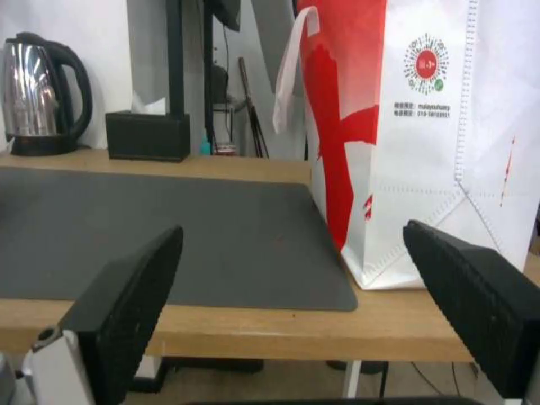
Checking: how far is the takeout bag at [428, 140] from my camera right now? (Unit: millimetres) Digits only.
Answer: 282
the depth at the spot at [310, 59]? (Unit: millimetres) Digits only.
Answer: 349
Kindly provide the distance between the spot at [235, 25] and the takeout bag at [428, 140]. (Unit: millimetres) Digits only.
Answer: 1529
does the spot at [346, 88] sit closer to the lens than the spot at [467, 324] does
Answer: No.
Compute the depth of the spot at [491, 224] in camera coordinates. (Unit: millimetres) Digits only.
Answer: 296
In three-dimensional space, how far apart are the spot at [467, 324] and the spot at [513, 126]? (Unit: millimetres) Digits only.
Answer: 276
The spot at [131, 79] and the spot at [235, 25]: which of them is farther from the lens?
Answer: spot at [235, 25]
